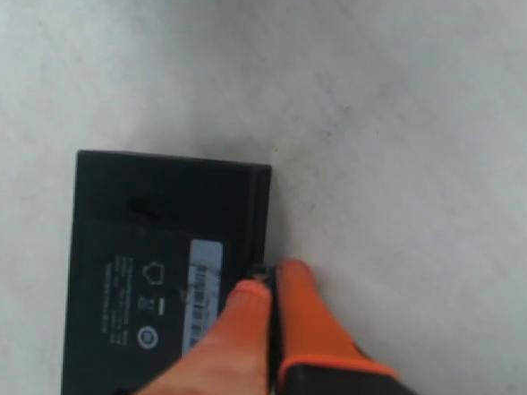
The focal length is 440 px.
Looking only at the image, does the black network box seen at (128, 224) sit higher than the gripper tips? Yes.
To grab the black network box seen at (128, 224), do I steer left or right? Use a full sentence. To grasp the black network box, the jaws have to slide left.
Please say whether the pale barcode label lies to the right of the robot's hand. no
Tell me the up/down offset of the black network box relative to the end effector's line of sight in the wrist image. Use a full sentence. The up/down move of the end effector in its own frame that lines it up with the black network box is 22 mm up.
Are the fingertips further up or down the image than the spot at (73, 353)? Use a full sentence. In the image, the fingertips appear further up.
